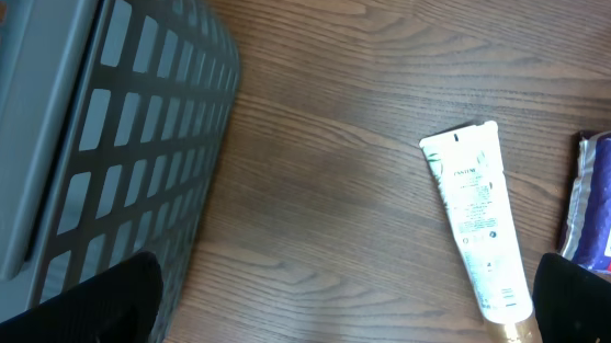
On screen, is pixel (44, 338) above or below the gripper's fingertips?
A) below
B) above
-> A)
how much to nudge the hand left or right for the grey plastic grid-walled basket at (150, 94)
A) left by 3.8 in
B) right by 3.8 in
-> A)
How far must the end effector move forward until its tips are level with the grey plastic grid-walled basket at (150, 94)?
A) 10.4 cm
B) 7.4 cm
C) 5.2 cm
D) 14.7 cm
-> A)
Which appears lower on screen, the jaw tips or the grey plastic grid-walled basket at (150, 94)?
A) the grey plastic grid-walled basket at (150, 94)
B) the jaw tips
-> B)
